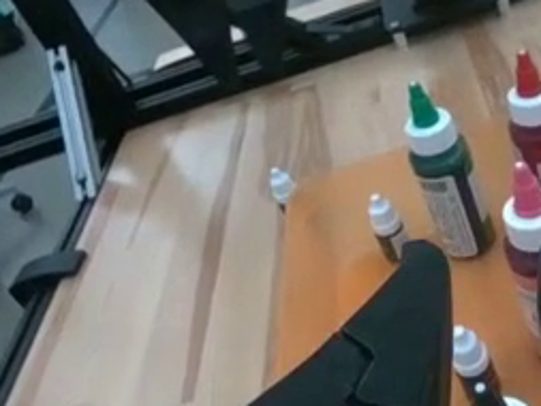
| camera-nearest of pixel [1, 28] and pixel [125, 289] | pixel [125, 289] |
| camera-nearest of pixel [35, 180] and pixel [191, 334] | pixel [191, 334] |
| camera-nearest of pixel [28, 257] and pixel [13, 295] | pixel [13, 295] |
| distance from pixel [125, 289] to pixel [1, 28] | 397.9 cm |
